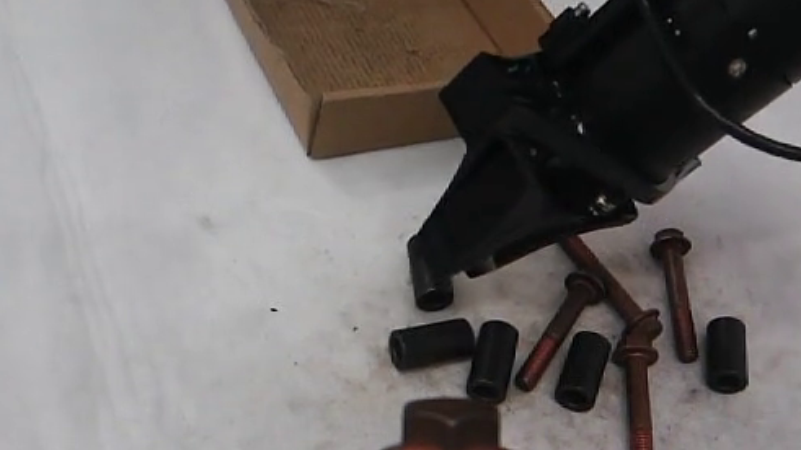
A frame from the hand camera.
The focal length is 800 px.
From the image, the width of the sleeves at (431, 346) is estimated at 17 mm.
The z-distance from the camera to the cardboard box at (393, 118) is 402 mm.
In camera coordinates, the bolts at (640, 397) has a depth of 354 mm.
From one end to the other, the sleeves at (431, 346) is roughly 36 mm.
